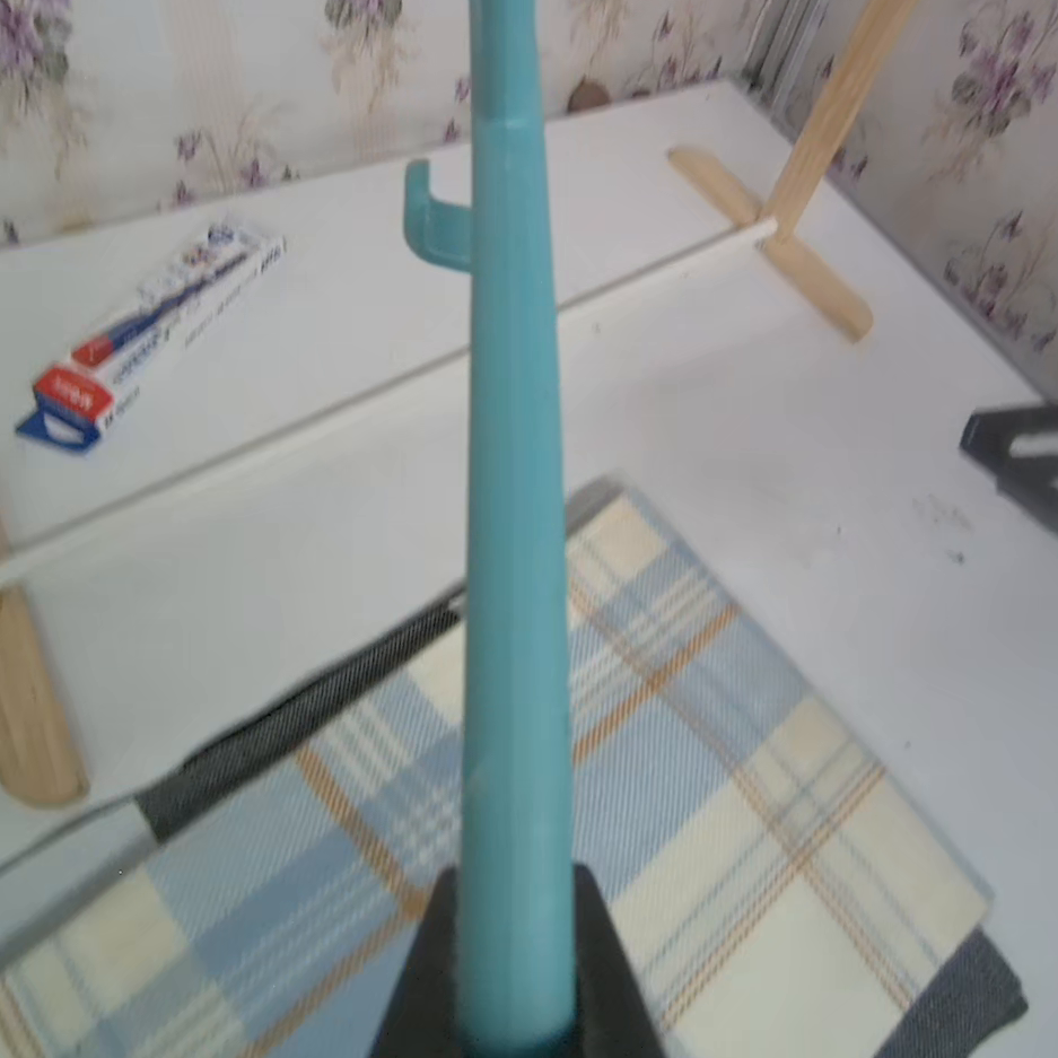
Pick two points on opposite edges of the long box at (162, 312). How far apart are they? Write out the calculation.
Real size ≈ 19.0 cm
Edge pixels: (36, 442), (247, 227)
Apparent size = √((247 - 36)² + (442 - 227)²) = 301 px
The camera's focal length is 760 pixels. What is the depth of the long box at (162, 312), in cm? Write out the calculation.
Distance = focal length · real size / apparent size = 760 · 19.0 / 301 = 48.0 cm
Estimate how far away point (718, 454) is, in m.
0.515
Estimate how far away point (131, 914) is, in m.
0.313
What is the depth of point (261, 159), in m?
0.601
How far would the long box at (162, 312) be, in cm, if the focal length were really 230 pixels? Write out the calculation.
Distance = focal length · real size / apparent size = 230 · 19.0 / 301 = 14.5 cm
